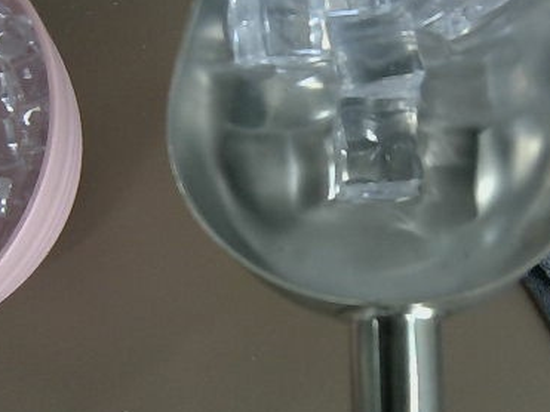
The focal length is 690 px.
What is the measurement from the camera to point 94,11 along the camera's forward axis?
41.1cm

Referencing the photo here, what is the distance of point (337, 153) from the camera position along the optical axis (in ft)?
0.527

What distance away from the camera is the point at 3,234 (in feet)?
1.118

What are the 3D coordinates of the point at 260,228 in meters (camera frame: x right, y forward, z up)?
(-0.003, 0.149, -0.005)

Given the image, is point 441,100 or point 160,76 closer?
point 441,100

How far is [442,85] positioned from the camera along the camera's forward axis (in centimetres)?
16.5

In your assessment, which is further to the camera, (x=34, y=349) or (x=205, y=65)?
(x=34, y=349)

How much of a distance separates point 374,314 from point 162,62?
1.004 ft

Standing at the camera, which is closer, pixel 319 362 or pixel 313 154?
pixel 313 154

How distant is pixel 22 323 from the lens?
38.1 centimetres

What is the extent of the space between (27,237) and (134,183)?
0.271ft

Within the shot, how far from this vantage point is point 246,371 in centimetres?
35.6

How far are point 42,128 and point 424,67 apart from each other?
0.778 ft

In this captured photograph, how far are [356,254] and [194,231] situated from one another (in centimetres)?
24.2

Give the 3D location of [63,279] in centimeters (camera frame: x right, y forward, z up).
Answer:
(-11.4, 38.2, -4.0)

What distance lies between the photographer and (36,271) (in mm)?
385

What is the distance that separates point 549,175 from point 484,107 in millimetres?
23

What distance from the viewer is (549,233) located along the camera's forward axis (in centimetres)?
14.7

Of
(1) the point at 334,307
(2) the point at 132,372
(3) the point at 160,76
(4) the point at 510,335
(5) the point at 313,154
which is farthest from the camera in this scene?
(3) the point at 160,76

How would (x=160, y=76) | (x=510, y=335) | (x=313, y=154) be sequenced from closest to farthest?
(x=313, y=154), (x=510, y=335), (x=160, y=76)

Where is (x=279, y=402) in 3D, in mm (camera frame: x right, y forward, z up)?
(2, 350, -101)

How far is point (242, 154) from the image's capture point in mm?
161

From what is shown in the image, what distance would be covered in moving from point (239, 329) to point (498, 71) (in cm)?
22.9
